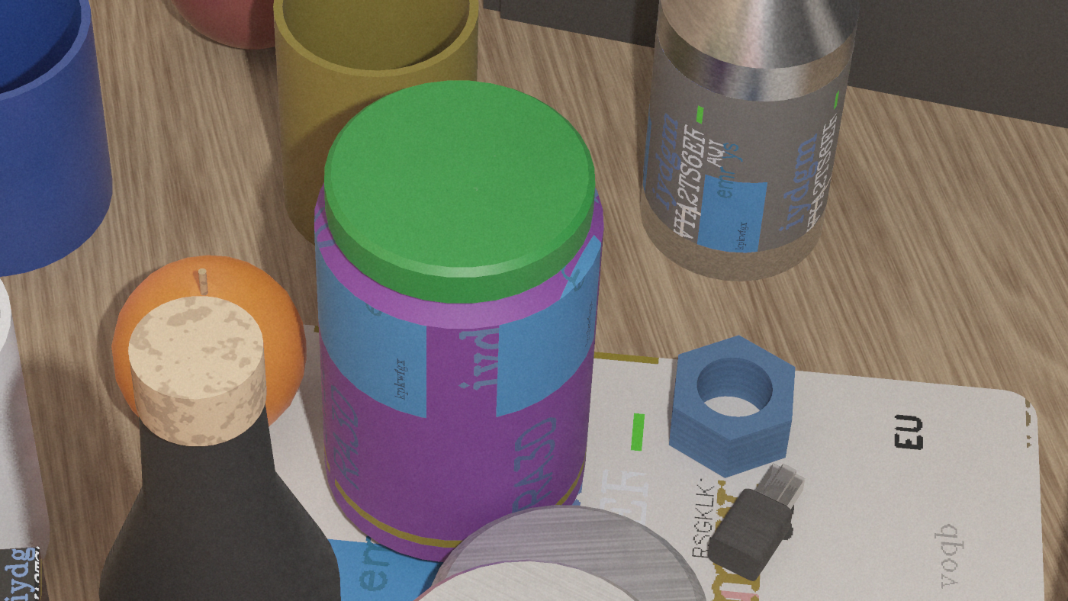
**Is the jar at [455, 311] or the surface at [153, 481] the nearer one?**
the surface at [153, 481]

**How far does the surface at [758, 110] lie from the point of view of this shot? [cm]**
85.3 cm

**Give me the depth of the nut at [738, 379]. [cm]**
87.5 cm

